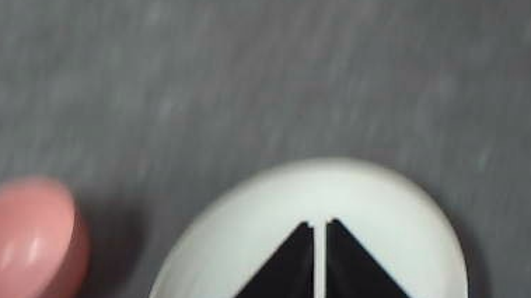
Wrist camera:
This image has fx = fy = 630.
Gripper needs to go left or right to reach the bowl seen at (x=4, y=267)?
left
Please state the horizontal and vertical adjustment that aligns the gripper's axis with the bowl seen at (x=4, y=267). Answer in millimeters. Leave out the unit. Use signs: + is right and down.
(-238, 230)
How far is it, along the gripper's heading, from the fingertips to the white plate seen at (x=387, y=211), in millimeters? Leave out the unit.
255
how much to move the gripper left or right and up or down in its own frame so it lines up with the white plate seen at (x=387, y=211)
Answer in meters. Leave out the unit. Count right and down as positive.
(0.046, 0.154)
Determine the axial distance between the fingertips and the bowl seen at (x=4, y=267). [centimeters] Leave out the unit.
29.9
